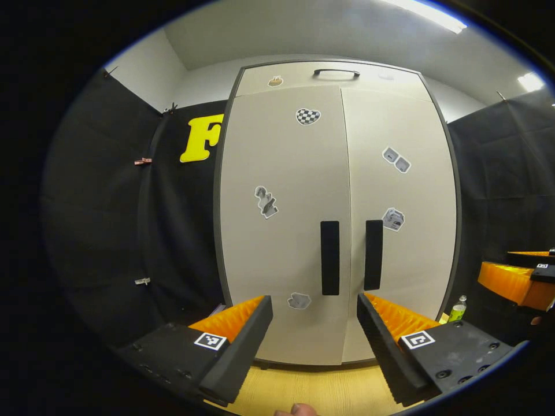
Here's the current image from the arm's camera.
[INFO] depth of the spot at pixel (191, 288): 87.3 cm
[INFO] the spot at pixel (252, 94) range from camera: 37.3 cm
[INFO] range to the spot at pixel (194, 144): 90.4 cm
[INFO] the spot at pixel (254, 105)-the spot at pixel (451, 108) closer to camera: the spot at pixel (254, 105)
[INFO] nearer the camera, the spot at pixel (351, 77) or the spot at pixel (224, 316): the spot at pixel (224, 316)
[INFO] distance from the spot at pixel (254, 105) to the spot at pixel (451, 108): 144.5 cm
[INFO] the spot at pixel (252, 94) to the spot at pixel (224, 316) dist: 48.1 cm
